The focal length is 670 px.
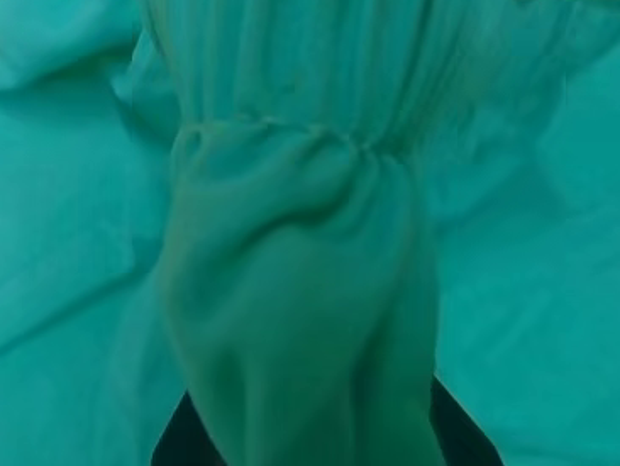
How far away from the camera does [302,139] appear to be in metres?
0.064

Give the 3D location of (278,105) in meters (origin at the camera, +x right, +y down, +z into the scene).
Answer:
(-0.003, -0.012, 0.065)

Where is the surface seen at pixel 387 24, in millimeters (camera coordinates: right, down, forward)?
(7, -20, 66)

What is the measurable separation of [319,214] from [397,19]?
0.067ft

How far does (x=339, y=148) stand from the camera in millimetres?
65

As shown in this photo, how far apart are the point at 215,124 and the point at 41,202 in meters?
0.092

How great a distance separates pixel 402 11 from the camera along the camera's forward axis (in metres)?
0.066

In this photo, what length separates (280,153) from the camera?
0.063 meters

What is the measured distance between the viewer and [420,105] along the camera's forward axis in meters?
0.069

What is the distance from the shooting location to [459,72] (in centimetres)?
7.2

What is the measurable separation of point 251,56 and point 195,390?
33 mm

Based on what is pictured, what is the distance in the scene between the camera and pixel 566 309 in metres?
0.142

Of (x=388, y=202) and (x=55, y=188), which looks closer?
(x=388, y=202)

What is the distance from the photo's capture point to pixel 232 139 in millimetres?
64

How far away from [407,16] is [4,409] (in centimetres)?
11.2

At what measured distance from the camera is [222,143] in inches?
2.50

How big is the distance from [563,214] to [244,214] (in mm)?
102

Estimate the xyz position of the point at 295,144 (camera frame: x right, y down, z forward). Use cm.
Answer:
(-0.1, -0.8, 6.4)

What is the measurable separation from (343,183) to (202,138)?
0.047 feet
